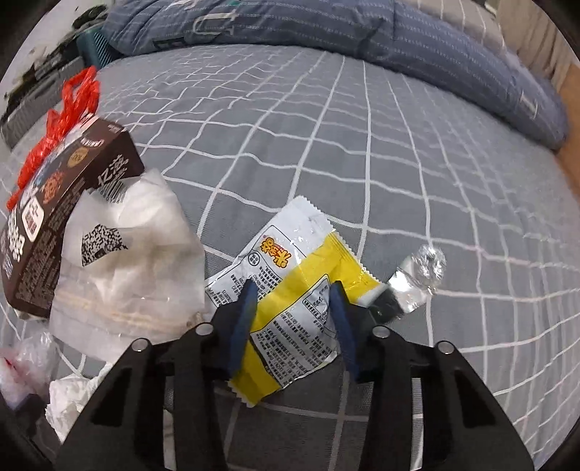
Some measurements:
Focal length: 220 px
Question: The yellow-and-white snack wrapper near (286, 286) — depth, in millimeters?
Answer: 101

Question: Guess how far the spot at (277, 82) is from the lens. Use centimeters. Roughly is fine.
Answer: 26

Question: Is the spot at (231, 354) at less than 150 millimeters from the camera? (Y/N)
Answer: Y

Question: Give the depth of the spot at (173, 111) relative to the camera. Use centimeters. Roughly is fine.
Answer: 20

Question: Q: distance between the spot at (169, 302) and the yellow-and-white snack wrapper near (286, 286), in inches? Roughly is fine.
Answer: 2

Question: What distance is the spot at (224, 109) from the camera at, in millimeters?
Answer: 195

